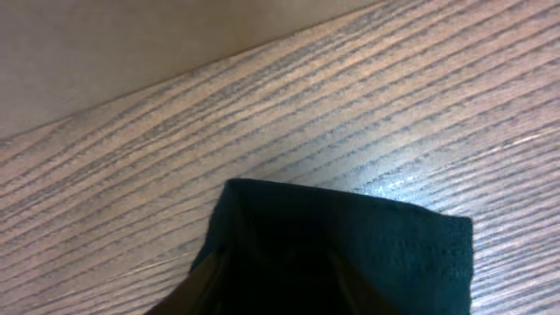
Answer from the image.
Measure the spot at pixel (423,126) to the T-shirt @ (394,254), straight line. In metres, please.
approx. 0.053 metres
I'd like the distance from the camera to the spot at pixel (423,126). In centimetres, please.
approx. 11.6 centimetres
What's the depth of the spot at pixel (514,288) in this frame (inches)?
approx. 3.8 inches
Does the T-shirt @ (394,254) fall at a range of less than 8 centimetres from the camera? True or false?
false
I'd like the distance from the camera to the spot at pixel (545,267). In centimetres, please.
approx. 9.6 centimetres
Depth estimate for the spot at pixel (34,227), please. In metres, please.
approx. 0.130 metres
